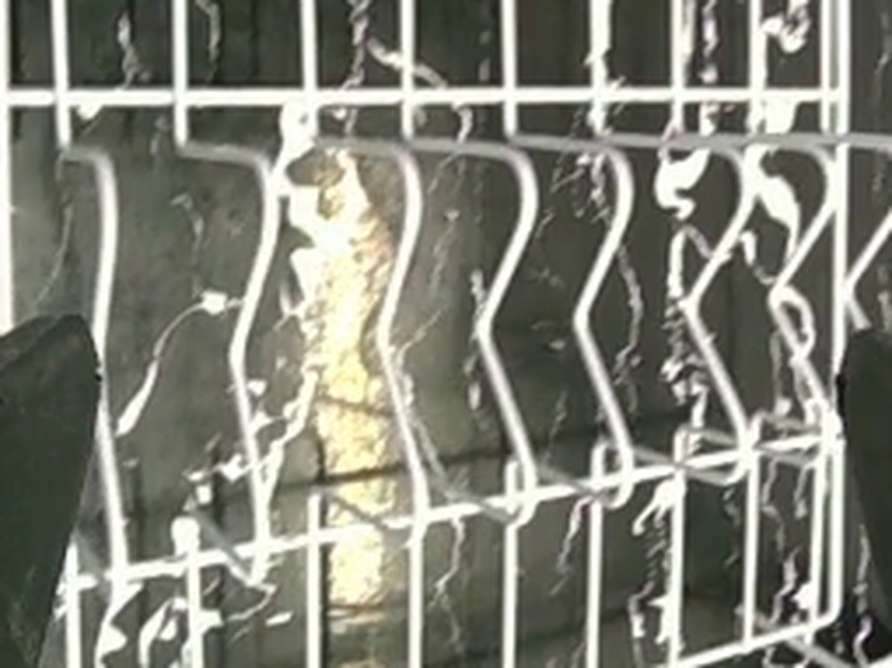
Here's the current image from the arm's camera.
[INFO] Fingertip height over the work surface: 20cm
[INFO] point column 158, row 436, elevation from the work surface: 0cm
